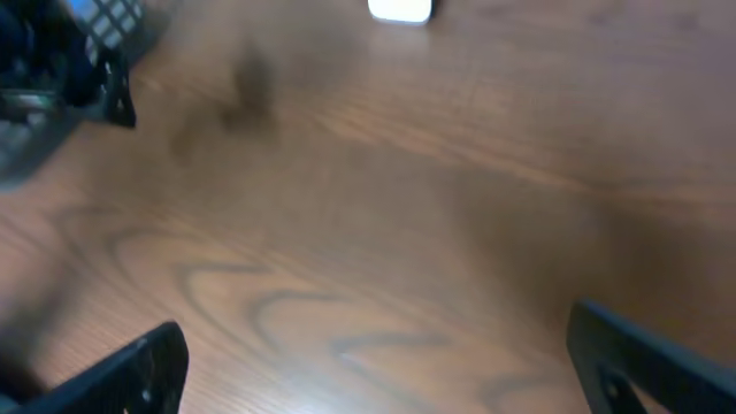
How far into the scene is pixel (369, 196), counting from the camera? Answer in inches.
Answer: The camera is 16.3 in from pixel (369, 196).
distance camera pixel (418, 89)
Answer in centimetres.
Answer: 46.7 cm, roughly.
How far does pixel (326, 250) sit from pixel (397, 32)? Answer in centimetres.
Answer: That's roughly 32.1 cm.
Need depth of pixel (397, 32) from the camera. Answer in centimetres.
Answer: Around 51.4 cm.
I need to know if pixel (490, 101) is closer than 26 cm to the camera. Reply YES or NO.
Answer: NO
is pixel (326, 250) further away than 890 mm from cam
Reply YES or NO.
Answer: NO
